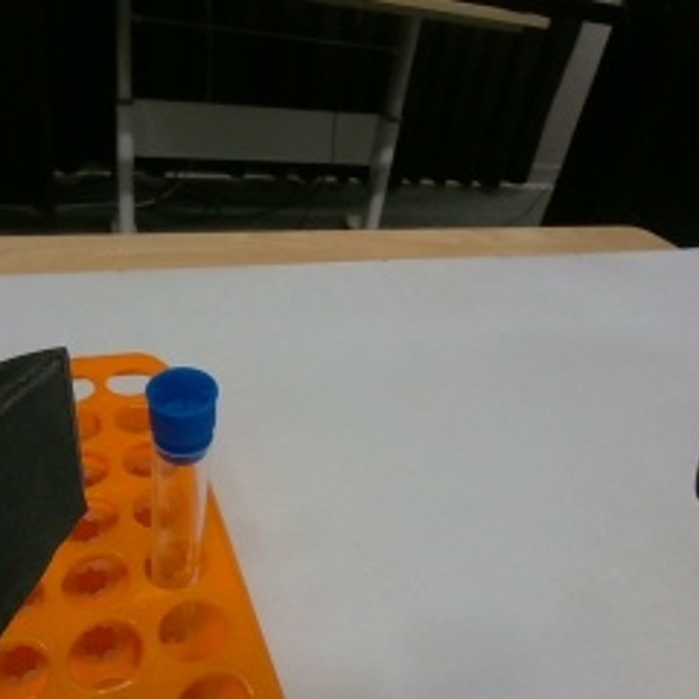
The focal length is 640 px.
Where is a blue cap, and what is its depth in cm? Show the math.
Pixel: (182, 391)
Edge pixels: (182, 368), (182, 455)
Apparent size = 455 − 368 = 87 px
Physical size ≈ 2.1 cm
Distance from the camera = focal length × physical size ÷ apparent size = 640 × 2.1 ÷ 87 = 15.4 cm
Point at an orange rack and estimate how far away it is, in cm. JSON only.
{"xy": [112, 636], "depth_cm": 17.0}
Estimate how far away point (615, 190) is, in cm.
144.9
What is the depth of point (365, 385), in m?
0.360
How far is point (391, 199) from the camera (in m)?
2.420
